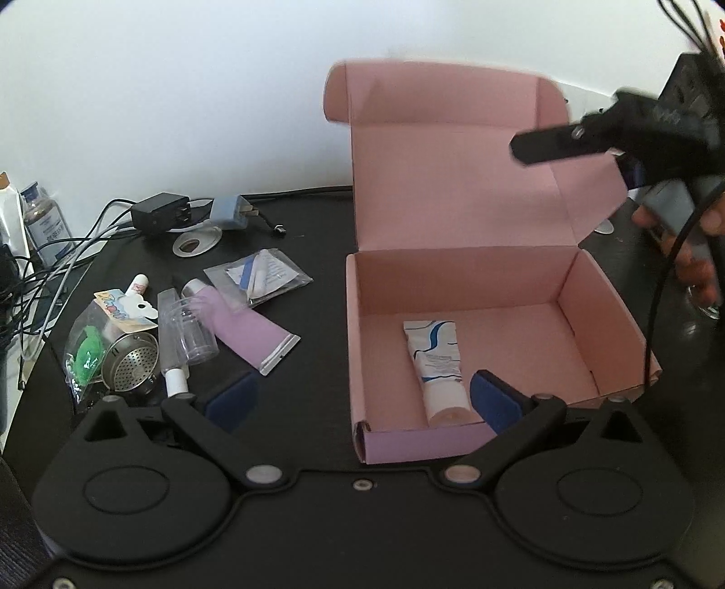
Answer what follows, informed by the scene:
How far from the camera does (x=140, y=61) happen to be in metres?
0.27

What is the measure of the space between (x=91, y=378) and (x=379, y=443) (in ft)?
0.69

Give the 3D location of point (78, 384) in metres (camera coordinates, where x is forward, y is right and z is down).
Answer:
(0.180, -0.213, 0.067)

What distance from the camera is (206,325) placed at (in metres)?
0.23

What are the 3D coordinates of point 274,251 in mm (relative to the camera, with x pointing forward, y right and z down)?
(305, -81, -41)

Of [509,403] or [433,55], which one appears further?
[433,55]

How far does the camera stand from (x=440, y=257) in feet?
0.72

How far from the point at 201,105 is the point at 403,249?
318mm

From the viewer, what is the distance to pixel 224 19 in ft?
0.85

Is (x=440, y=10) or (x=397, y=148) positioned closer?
(x=397, y=148)

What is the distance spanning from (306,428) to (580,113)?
1.601ft

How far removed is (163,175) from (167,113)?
0.09 meters

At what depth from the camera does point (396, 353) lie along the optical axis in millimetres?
227

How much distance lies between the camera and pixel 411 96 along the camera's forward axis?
0.749 feet

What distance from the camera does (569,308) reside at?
23.4 cm

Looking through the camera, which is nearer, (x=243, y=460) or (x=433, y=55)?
(x=243, y=460)

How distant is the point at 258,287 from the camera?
261 mm

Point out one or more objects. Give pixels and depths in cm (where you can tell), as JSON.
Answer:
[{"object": "black table", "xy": [317, 363], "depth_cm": 22.4}, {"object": "purple tube", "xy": [247, 329], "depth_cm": 23.7}, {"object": "open pink box", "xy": [603, 317], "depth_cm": 19.0}, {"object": "strainer", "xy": [129, 367], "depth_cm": 20.0}, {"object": "sachet", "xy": [258, 277], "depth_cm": 27.1}, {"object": "clear cup", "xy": [193, 333]}]
